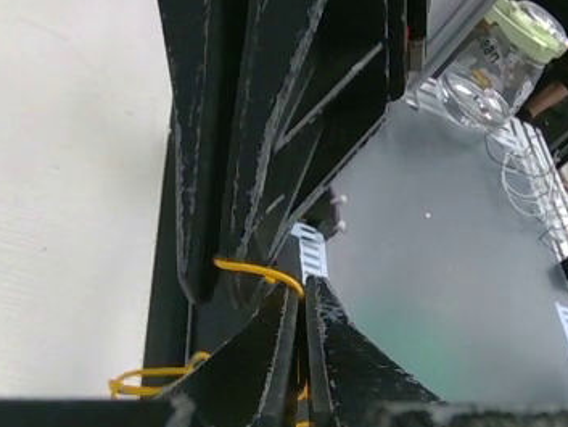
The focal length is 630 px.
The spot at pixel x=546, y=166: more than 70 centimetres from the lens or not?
Yes
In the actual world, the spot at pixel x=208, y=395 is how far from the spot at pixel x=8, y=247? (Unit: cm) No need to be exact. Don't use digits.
Forty-three centimetres
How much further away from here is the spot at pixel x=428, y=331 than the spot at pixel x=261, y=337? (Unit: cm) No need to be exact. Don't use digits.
Fifty-two centimetres
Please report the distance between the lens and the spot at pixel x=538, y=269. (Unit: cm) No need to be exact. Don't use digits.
Eighty centimetres
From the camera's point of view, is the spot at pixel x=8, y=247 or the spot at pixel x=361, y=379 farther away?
The spot at pixel x=8, y=247
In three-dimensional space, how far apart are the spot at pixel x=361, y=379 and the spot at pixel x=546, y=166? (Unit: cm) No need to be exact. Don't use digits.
Ninety-eight centimetres
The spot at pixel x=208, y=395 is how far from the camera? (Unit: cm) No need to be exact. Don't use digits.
Eight centimetres
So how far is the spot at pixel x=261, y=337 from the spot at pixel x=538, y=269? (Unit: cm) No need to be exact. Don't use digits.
Seventy-seven centimetres
